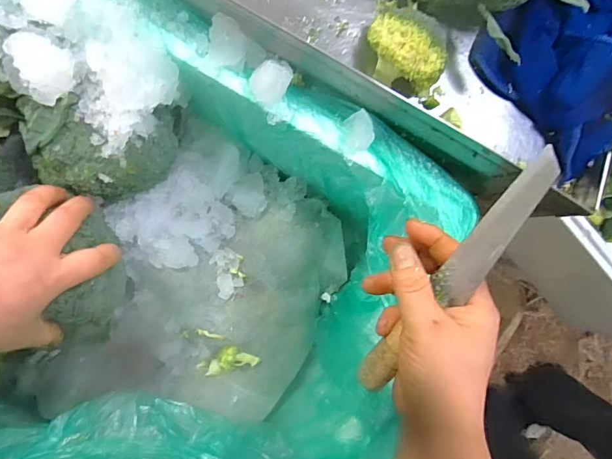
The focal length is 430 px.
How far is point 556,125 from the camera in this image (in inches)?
15.05

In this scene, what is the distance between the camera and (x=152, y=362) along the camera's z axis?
0.463 metres

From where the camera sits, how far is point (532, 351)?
55.68 inches

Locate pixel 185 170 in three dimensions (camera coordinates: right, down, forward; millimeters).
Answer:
(-132, -63, 468)

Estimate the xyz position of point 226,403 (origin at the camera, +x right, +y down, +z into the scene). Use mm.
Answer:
(-86, 187, 447)

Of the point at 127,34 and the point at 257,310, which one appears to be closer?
the point at 127,34

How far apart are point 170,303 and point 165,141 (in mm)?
174

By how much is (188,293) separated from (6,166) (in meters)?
0.213

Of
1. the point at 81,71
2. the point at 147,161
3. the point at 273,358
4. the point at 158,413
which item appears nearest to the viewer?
the point at 158,413

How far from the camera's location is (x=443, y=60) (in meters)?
0.333

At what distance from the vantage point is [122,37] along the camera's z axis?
335mm

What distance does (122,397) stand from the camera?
325 millimetres

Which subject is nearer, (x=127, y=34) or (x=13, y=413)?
(x=127, y=34)

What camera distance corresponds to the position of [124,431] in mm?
311

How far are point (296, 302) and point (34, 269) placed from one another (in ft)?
0.862

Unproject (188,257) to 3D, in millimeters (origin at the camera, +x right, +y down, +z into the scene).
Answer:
(-131, 32, 474)

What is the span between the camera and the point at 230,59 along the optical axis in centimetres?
34.8

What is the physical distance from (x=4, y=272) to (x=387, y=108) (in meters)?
0.309

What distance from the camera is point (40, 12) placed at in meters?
0.331

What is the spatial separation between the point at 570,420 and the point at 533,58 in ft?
3.802

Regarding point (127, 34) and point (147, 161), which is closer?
point (127, 34)

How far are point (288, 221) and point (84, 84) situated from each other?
0.775 feet

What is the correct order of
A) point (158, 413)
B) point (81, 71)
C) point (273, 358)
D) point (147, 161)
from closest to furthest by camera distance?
point (158, 413) → point (81, 71) → point (147, 161) → point (273, 358)
